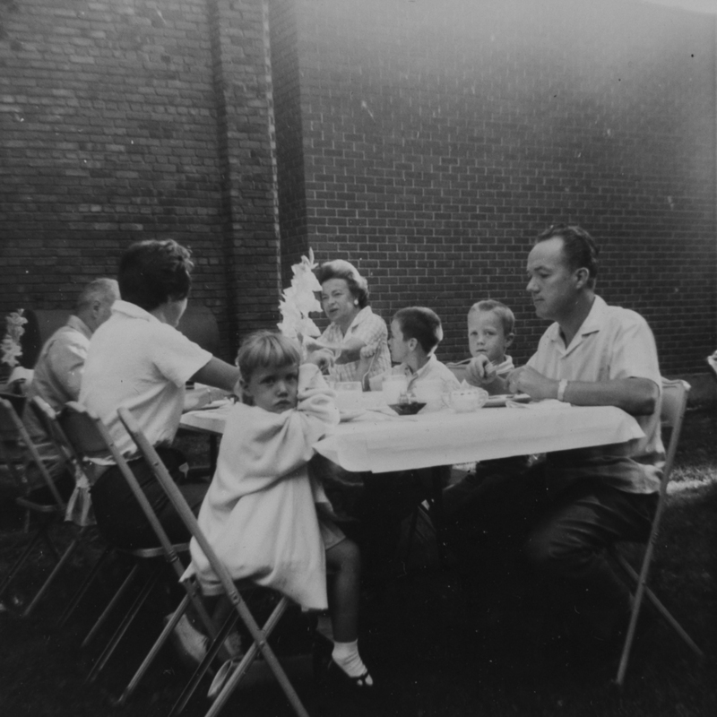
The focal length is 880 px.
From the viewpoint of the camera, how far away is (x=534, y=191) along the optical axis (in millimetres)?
9992

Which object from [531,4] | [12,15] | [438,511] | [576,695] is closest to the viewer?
[576,695]

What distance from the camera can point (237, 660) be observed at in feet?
9.62

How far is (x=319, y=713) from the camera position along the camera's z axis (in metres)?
2.89

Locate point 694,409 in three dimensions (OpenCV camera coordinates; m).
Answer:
(3.94, 0.59, 10.38)

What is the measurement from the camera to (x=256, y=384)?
117 inches

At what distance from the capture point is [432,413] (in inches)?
130

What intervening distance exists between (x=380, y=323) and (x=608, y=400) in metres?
2.71

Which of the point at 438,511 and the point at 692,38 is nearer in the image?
the point at 438,511

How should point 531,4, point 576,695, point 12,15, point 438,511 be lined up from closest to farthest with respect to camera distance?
point 576,695
point 438,511
point 12,15
point 531,4

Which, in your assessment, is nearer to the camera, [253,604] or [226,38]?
[253,604]

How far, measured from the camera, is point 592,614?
325cm

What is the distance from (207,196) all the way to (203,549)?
6.78m

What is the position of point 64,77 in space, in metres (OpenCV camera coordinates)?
(-2.75, -2.64, 8.30)

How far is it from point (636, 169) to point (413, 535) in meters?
7.62

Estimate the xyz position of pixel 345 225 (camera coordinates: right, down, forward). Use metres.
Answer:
(-0.13, -1.35, 8.95)

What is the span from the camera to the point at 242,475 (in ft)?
9.19

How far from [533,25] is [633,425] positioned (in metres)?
7.83

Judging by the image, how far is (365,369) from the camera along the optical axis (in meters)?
5.83

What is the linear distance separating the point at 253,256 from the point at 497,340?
16.3 feet

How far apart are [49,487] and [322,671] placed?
1716 mm

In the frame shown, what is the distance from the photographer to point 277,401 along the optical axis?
294 centimetres

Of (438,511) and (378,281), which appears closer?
(438,511)
